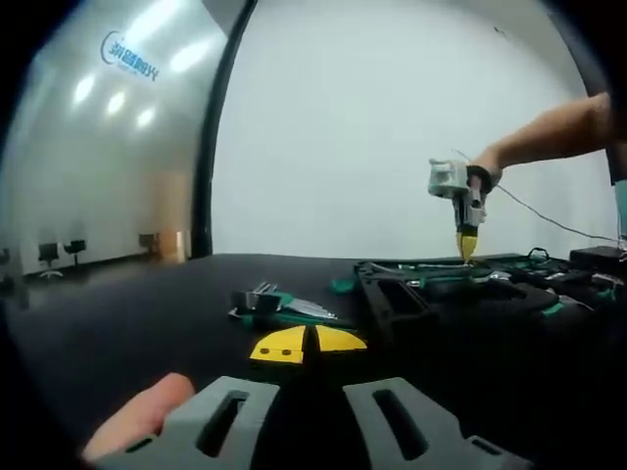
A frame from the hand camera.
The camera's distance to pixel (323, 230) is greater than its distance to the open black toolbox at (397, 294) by 420 millimeters.
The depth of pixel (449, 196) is 338 millimeters.
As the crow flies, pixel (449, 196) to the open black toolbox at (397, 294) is 249 millimeters.
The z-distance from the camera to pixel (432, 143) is 578 millimeters.
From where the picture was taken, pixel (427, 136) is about 578 millimeters away.
